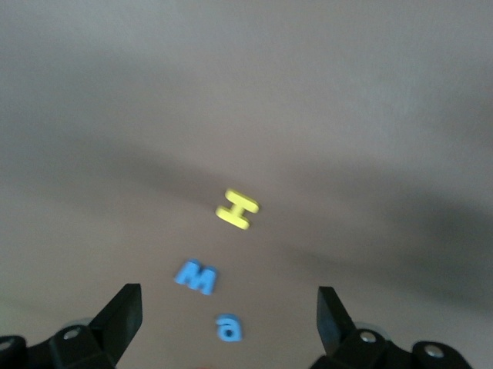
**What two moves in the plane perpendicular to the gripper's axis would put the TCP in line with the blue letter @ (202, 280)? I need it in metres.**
left by 0.039 m / down by 0.050 m

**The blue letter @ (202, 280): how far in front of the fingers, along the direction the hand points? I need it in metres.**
0.149 m

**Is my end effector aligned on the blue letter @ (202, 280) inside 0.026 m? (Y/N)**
N

